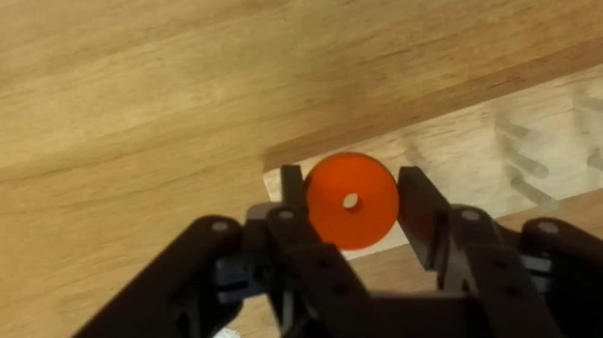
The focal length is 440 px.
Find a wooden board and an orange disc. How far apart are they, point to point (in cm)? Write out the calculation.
Wooden board: at (454, 138), depth ~ 19.7 cm
Orange disc: at (352, 195), depth ~ 16.5 cm
Offset across the image ~ 5.5 cm
Depth offset = 19.7 - 16.5 = 3.2 cm
Total distance = sqrt(offset across the image**2 + depth offset**2) = sqrt(5.5**2 + 3.2**2) = 6.4 cm
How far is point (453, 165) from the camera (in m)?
0.199
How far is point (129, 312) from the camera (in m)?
0.088
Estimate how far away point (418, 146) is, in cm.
19.9
